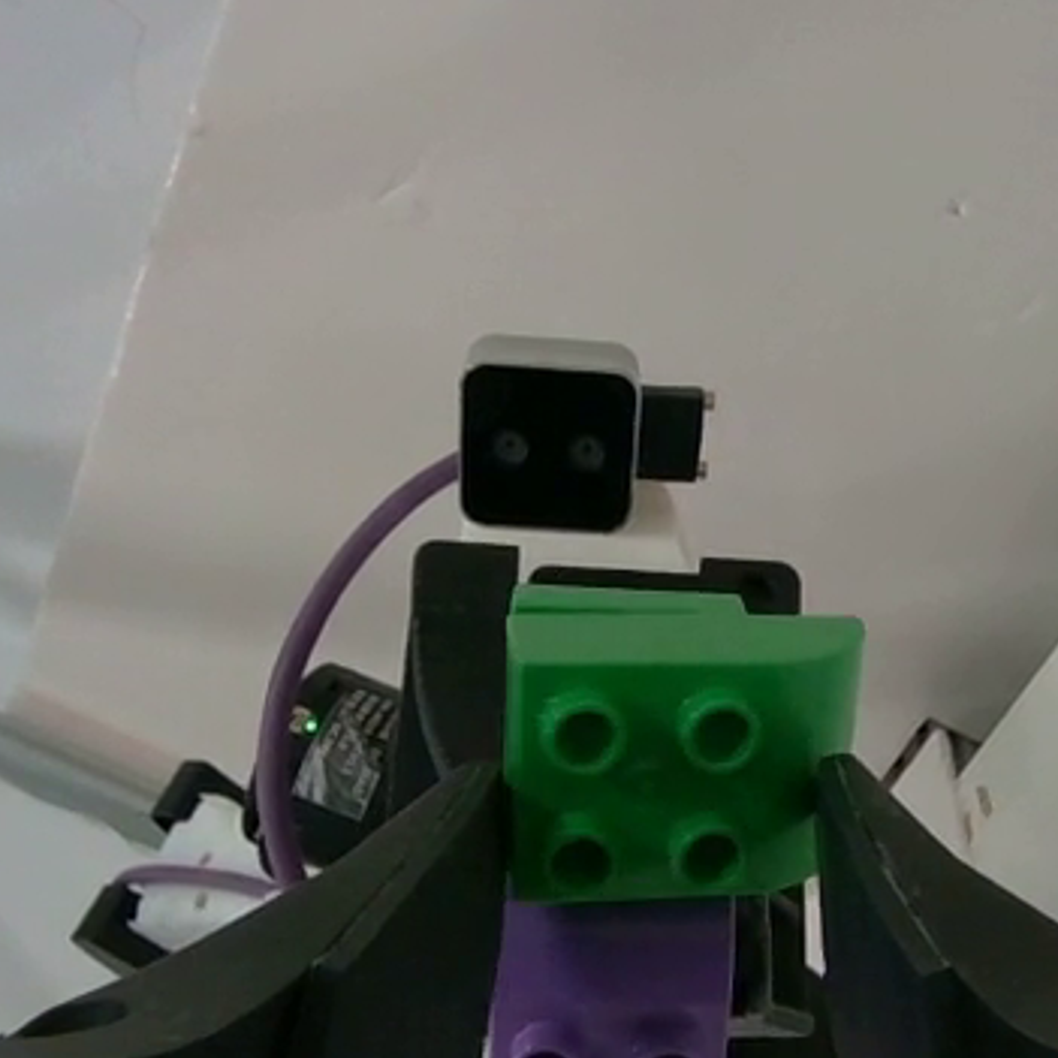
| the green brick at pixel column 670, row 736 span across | 39 millimetres |
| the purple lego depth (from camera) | 151 millimetres |
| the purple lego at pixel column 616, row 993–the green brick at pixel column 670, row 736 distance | 37 millimetres |
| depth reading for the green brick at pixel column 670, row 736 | 138 millimetres |
